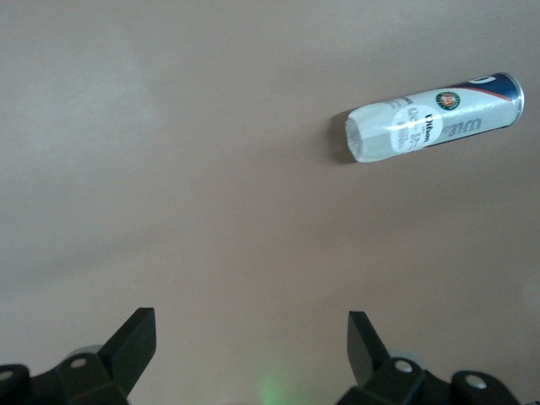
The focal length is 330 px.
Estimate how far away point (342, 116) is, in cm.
46.4
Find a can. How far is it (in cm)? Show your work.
Location: (413, 122)
Edge pixels: (347, 139), (523, 93)
Size in the image = sqrt((523 - 347)^2 + (139 - 93)^2) = 182 px
Actual size: about 22.4 cm
Distance from the camera = focal length * actual size / size in the image = 330 * 22.4 / 182 = 40.6 cm
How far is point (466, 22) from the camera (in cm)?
43.9
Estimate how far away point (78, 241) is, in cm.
48.4
